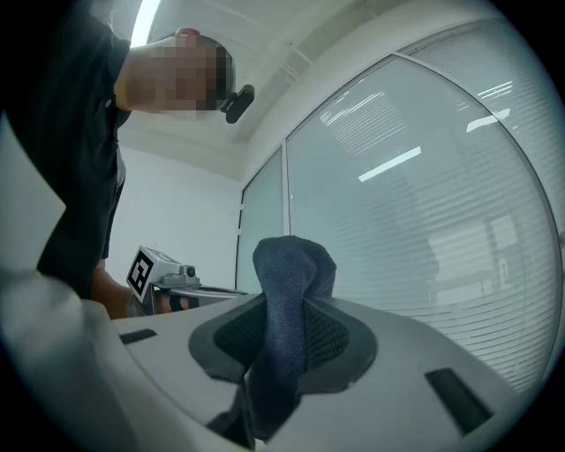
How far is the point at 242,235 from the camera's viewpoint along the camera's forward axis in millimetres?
1416

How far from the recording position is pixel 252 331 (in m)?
0.07

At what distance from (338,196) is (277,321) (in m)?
0.59

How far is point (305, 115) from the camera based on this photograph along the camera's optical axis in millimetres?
887

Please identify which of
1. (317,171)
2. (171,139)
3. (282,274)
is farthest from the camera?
(171,139)

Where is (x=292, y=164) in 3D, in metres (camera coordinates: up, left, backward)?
(0.447, -0.065, -0.913)

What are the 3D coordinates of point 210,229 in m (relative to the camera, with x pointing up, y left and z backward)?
(-0.041, 0.804, -1.359)

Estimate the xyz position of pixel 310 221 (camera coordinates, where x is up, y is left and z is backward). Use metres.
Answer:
(0.027, -0.139, -0.683)

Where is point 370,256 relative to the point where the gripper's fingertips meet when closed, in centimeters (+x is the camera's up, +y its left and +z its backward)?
(-5.4, -31.4, -31.2)

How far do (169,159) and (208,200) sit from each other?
2.544ft

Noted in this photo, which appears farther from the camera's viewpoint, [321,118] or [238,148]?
[238,148]

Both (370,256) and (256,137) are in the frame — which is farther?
(256,137)

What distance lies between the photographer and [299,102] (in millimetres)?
1007

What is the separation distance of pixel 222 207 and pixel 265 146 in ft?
2.91

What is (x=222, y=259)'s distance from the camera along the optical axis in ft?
4.43

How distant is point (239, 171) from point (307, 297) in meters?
2.12

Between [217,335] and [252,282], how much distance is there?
112.7 cm

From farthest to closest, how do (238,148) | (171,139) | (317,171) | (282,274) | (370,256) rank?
(238,148), (171,139), (317,171), (370,256), (282,274)

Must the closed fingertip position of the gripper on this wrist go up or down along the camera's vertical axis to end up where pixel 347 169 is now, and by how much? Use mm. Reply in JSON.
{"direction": "up", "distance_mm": 317}

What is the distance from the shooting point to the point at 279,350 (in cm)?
7.6

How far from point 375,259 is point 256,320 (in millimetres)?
469

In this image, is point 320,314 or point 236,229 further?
point 236,229

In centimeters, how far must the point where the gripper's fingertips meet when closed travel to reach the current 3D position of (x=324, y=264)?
4.7

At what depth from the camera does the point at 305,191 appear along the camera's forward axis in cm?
75.7

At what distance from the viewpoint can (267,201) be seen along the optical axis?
3.568 feet

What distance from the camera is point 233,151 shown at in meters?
1.96

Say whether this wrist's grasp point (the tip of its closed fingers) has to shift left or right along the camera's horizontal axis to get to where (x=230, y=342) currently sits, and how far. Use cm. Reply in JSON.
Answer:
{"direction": "left", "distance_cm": 2.1}
